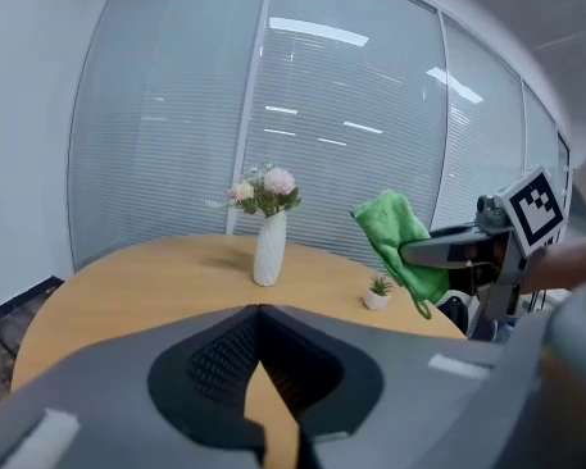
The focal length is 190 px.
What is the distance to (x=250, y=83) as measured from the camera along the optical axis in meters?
0.704

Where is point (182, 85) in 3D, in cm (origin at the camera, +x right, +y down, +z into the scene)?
(-50.2, -70.5, 65.8)

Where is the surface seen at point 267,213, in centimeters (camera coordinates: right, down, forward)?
(-6.1, -5.0, 45.6)

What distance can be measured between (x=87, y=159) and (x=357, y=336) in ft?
4.461

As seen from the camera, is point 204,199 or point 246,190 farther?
point 204,199

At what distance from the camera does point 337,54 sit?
719 millimetres

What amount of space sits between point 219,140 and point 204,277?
0.622m

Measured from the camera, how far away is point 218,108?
2.357 feet

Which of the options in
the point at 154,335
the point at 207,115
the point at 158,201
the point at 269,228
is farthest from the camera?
the point at 158,201

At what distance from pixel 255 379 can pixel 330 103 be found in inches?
39.68

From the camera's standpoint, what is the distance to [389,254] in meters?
0.228

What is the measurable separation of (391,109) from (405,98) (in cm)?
12.7

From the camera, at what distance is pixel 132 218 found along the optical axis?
0.790 m

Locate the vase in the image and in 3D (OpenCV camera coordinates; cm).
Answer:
(267,253), at (-6.2, 4.6, 46.8)

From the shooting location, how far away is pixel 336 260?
2.617 ft

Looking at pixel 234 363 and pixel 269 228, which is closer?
pixel 234 363

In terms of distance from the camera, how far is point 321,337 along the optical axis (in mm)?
79

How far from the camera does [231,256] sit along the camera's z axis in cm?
62.1
